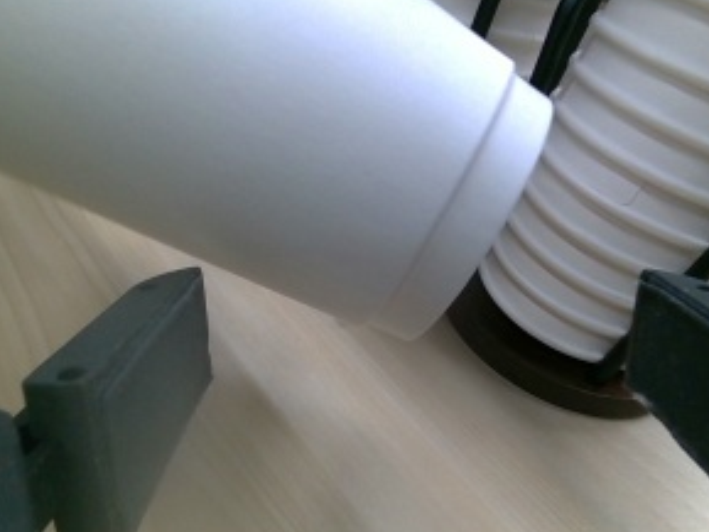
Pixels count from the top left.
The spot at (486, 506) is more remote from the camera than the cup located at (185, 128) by 64 millimetres.
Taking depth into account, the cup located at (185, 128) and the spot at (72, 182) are 26 millimetres apart.
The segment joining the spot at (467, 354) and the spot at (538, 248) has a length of 48 millimetres.
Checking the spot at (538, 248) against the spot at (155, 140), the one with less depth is the spot at (155, 140).
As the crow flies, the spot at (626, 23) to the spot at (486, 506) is 145 millimetres.
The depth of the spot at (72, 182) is 96 millimetres.
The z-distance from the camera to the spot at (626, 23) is 151 millimetres.
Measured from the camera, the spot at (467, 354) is 199 millimetres away.
